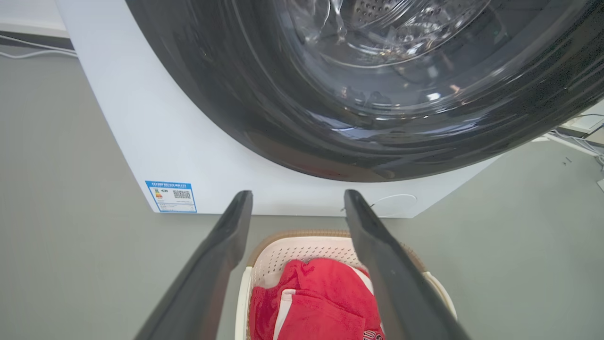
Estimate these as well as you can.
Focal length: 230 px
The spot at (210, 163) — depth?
About 320 millimeters from the camera.
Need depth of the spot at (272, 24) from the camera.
Roughly 188 millimeters.
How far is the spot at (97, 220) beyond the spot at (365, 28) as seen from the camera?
Approximately 187 millimeters.
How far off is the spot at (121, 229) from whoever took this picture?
417 millimeters or so.
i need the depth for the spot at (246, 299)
Estimated at 278 millimeters.
